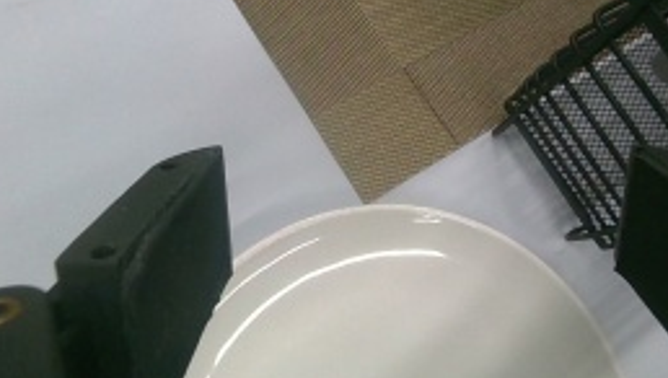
The distance from the camera to point (229, 112) comes out to 27 cm.
Point (151, 42) appears at a camera distance of 28 cm.
Seen from the camera, point (555, 216) lies at a depth of 27 cm.
